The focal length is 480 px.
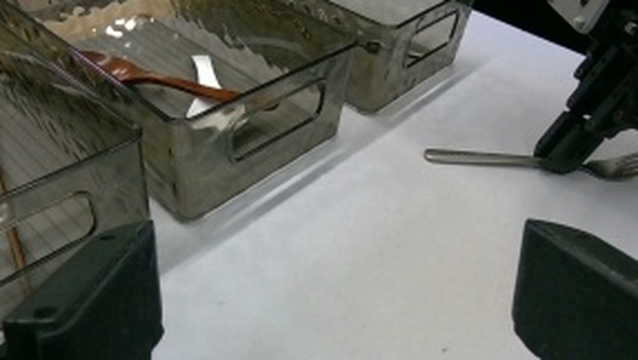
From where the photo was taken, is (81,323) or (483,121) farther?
(483,121)

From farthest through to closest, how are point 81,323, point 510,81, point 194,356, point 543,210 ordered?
point 510,81 → point 543,210 → point 194,356 → point 81,323

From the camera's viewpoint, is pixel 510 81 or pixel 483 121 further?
pixel 510 81

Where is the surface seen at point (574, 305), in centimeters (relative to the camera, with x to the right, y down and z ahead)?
(4.2, 2.1, 7.9)

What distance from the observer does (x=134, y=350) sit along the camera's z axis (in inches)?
3.28

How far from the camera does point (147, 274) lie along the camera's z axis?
3.55 inches

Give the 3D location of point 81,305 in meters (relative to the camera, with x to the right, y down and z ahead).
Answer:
(-0.034, 0.018, 0.067)

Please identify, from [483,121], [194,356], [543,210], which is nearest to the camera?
[194,356]

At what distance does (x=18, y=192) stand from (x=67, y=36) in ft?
0.954

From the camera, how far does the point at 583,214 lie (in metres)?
0.348

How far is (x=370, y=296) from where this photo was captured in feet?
0.885

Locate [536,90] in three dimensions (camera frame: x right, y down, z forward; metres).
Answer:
(0.208, -0.085, 0.476)

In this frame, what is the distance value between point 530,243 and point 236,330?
0.185 metres

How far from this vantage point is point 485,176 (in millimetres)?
366

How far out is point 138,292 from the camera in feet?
0.282

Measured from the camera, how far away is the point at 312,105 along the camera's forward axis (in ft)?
1.267

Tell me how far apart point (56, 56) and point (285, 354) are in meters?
0.222

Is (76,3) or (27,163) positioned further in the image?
(76,3)

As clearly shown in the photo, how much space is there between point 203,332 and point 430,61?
314 mm

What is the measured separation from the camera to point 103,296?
72mm

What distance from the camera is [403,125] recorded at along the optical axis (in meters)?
0.402

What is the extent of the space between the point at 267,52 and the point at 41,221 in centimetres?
21.5

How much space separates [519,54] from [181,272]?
17.04 inches
